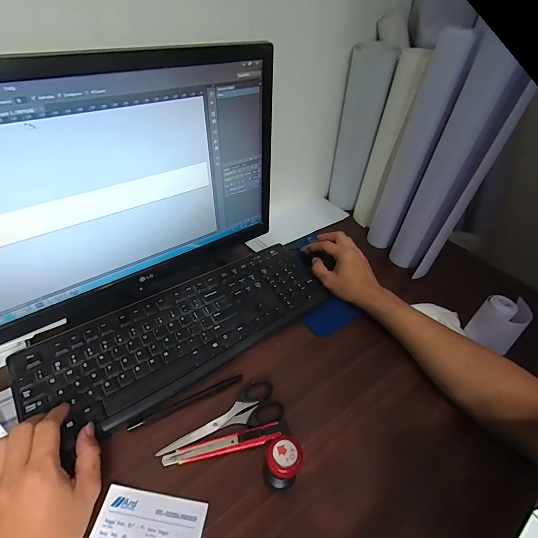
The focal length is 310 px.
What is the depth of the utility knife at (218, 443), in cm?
36.3
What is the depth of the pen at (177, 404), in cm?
39.9
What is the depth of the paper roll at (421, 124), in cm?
54.7
